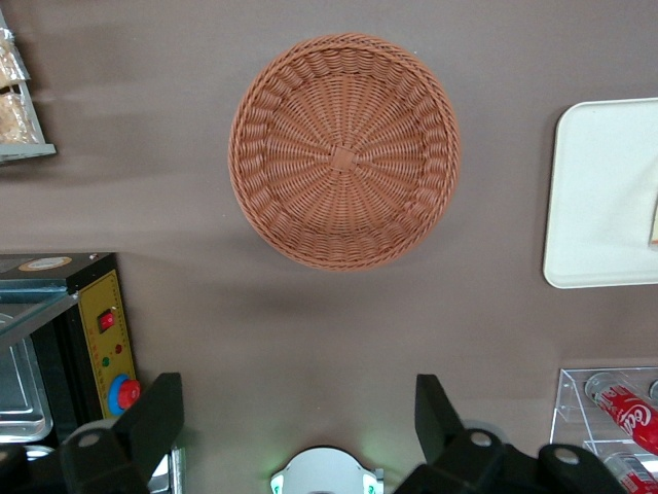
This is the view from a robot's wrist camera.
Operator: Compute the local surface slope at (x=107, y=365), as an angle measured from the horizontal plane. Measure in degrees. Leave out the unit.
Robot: 89
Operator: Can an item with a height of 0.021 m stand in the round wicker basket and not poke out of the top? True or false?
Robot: true
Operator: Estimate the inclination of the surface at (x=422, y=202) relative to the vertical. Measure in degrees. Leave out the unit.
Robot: 39
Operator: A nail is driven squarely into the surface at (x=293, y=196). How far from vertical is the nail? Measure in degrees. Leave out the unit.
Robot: 2
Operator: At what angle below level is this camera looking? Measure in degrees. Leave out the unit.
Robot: 75
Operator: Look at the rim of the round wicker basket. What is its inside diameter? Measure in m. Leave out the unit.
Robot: 0.275
